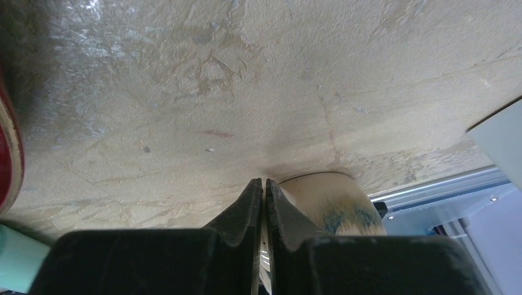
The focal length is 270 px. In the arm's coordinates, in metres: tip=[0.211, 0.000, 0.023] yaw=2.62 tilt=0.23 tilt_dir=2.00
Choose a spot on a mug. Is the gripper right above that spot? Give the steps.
Mug: at (335, 200)
Spot straight below the gripper: (254, 161)
Error right in the picture ~ 0.051 m
Error up in the picture ~ -0.030 m
Picture right, in the arm's axes = (cos(yaw), sin(yaw)) = (cos(2.62), sin(2.62)) = (-0.867, 0.498)
Picture up, in the arm's axes = (-sin(yaw), cos(yaw)) = (-0.498, -0.867)
Move = error right * picture right + error up * picture up = 0.051 * (-0.867, 0.498) + (-0.030) * (-0.498, -0.867) = (-0.029, 0.051) m
New position = tip + move = (0.211, 0.000) + (-0.029, 0.051) = (0.182, 0.051) m
Distance to move = sqrt((-0.029)**2 + 0.051**2) = 0.059 m
Lined up (within 0.02 m)? 0.059 >= 0.02, so no
